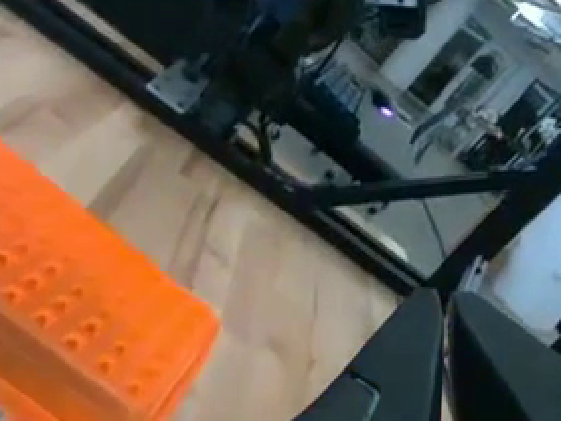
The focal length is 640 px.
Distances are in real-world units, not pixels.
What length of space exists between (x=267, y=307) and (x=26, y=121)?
0.229 metres

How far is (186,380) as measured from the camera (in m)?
0.325

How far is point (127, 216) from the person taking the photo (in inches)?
19.37

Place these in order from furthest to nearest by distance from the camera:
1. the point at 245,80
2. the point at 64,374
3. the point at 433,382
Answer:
the point at 245,80, the point at 64,374, the point at 433,382

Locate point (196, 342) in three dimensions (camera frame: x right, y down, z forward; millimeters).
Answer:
(-42, 68, 343)

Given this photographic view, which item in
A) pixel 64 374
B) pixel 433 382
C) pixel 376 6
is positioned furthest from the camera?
pixel 376 6

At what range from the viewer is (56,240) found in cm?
34.5

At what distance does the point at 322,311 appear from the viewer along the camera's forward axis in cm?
57.9

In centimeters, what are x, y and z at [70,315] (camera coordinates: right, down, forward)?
(-9.3, 4.7, 30.9)

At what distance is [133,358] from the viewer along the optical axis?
1.014ft

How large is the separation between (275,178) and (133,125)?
15.8cm

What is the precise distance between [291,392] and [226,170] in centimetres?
30.0

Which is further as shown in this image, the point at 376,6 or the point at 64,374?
the point at 376,6

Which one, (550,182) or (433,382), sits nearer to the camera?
(433,382)

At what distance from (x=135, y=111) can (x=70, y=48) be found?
8.8cm

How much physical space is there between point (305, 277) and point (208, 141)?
7.23 inches

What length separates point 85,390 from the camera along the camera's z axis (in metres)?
0.288

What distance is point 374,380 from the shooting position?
0.071m

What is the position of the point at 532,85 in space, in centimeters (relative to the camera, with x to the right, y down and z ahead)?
(169.9, -84.3, 410.1)

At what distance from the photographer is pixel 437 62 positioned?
169.44 inches

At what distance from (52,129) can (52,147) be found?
26mm

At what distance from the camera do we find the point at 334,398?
6.9 cm
